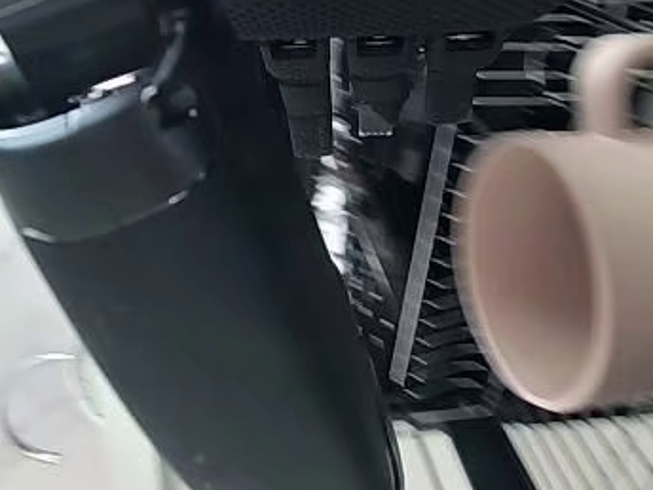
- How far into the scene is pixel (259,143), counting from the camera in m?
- 0.062 metres
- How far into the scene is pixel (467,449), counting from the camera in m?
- 0.495 metres
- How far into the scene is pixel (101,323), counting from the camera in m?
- 0.063 metres
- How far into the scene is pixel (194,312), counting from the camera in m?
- 0.064 metres
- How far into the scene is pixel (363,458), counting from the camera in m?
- 0.086 metres
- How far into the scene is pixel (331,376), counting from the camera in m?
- 0.076 metres
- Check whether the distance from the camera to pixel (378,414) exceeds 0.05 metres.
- yes
